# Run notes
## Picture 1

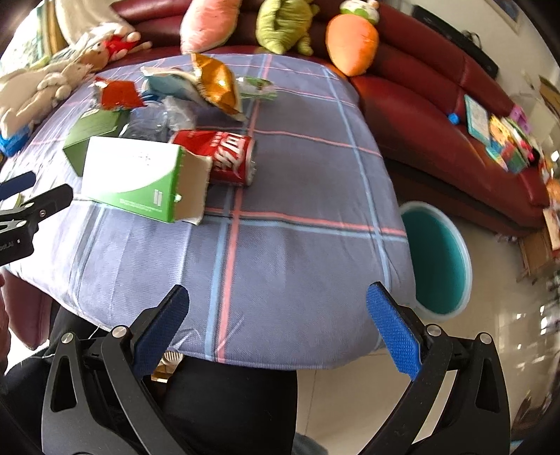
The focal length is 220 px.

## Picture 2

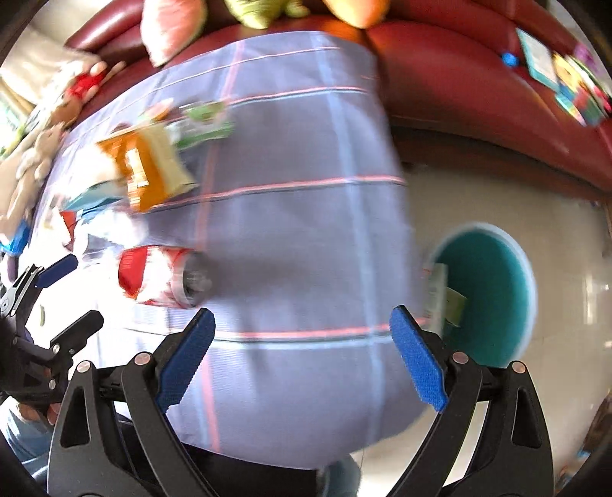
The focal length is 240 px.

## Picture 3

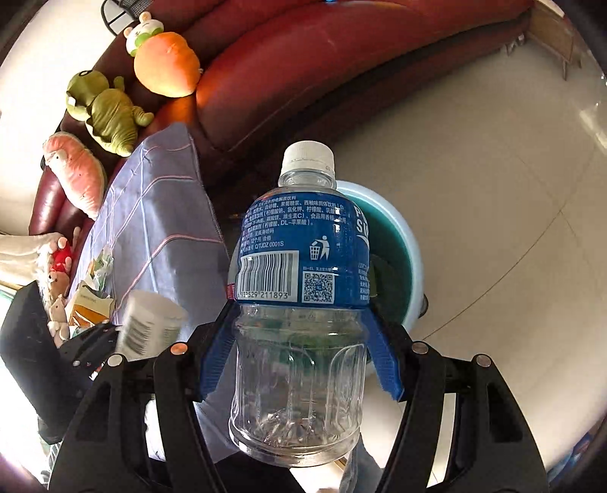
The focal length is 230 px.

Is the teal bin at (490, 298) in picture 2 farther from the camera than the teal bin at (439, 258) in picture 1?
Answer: no
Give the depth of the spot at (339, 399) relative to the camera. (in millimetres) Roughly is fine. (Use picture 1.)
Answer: roughly 512 millimetres
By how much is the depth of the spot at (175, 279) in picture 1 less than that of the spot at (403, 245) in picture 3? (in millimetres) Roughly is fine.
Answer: 42 millimetres
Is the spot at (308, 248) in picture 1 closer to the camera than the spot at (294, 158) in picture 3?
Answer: no
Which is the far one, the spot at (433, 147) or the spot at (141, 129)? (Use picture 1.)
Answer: the spot at (433, 147)
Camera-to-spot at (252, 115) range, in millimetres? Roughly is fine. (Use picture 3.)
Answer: roughly 479 millimetres
